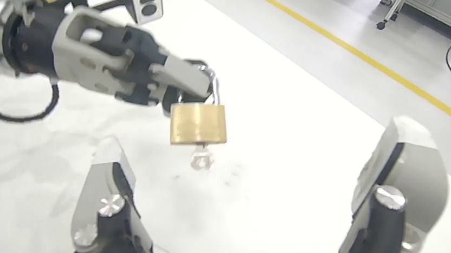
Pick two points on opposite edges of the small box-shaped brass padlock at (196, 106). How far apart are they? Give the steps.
Real size ≈ 4.2 cm
Opposite edges: (171, 106), (224, 106)
Size in pixels = 224 − 171 = 53 px
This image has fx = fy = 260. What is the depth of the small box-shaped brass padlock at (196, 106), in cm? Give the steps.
Distance from the camera = focal length × real size ÷ size in pixels = 260 × 4.2 ÷ 53 = 20.6 cm
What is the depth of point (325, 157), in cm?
38.2
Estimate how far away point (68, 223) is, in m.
0.267
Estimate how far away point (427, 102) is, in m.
1.770
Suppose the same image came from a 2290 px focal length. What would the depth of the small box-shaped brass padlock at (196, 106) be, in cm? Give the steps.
Distance from the camera = focal length × real size ÷ size in pixels = 2290 × 4.2 ÷ 53 = 181.5 cm
